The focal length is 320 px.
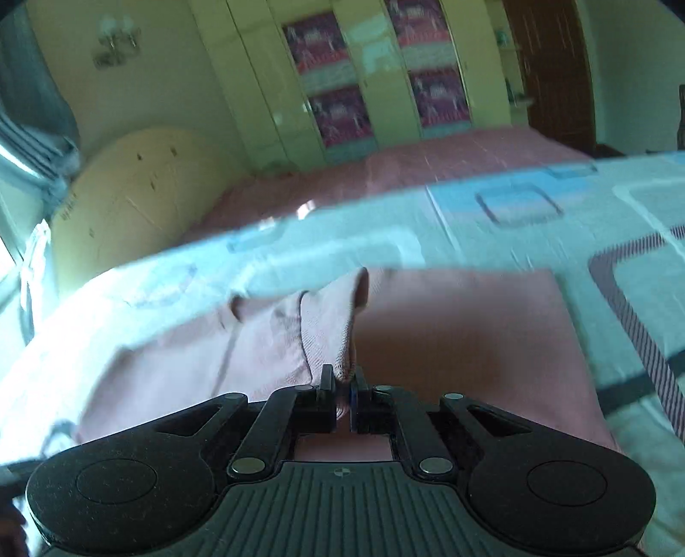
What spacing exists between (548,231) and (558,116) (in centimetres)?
311.0

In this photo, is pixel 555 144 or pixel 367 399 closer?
pixel 367 399

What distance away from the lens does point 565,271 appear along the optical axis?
0.874 ft

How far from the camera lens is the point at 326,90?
205.6 cm

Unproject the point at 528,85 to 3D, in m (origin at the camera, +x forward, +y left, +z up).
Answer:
(2.058, -1.705, 1.927)

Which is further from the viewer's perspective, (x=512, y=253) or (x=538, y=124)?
(x=538, y=124)

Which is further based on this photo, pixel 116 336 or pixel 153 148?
pixel 153 148

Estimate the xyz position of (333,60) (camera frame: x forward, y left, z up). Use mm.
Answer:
(1880, 63, 1738)

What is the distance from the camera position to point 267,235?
0.539 meters

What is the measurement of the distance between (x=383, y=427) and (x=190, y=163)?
1926 mm

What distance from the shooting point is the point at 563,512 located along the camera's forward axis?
0.116 ft

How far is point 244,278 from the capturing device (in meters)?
0.442

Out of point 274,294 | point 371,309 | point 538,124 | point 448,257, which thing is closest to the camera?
point 371,309

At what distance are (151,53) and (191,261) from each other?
177.6 cm

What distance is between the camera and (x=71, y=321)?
54.6 centimetres

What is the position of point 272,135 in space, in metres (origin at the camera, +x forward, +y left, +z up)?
(2.315, 0.568, 1.306)

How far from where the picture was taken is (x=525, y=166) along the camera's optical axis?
102.3 centimetres

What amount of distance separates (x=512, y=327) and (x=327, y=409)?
19.5 cm

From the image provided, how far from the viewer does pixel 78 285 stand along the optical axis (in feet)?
2.795

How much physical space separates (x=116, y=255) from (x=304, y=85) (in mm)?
1852

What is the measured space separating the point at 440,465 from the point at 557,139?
3490 mm

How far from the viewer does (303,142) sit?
7.695 feet

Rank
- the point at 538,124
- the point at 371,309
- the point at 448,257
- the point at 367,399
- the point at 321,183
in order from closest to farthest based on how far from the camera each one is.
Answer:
the point at 367,399
the point at 371,309
the point at 448,257
the point at 321,183
the point at 538,124
